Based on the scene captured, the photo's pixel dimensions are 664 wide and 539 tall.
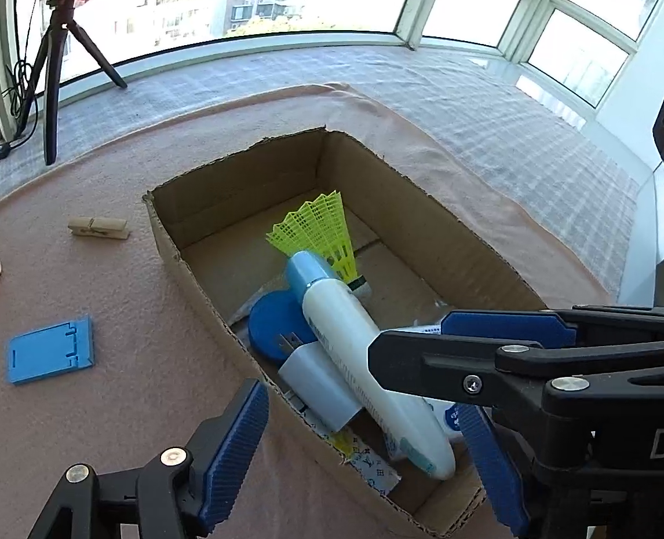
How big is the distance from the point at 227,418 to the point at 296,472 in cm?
11.6

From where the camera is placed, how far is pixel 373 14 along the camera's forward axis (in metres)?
0.712

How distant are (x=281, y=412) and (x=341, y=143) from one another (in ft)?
0.714

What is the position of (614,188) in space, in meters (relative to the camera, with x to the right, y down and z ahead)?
(0.623, -0.195, 0.598)

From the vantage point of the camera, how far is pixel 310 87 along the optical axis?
18.78 inches

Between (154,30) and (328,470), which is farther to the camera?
(154,30)

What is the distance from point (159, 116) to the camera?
0.382m

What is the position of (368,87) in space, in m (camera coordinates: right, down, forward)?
(0.055, -0.308, 0.544)

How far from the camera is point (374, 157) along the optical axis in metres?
0.276

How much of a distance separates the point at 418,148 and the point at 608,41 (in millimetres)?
1321

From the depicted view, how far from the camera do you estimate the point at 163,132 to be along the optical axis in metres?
0.357

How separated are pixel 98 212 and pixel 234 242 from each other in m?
0.141

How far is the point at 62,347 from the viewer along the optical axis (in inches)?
7.44

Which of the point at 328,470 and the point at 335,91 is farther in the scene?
the point at 335,91

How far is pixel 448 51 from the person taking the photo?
35.72 inches

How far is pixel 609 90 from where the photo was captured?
37.71 inches

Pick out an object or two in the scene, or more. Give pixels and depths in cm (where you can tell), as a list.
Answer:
- pink cloth (14, 475)
- white charger plug (318, 385): 17.9 cm
- blue round disc (272, 322): 22.1 cm

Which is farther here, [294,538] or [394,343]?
[294,538]
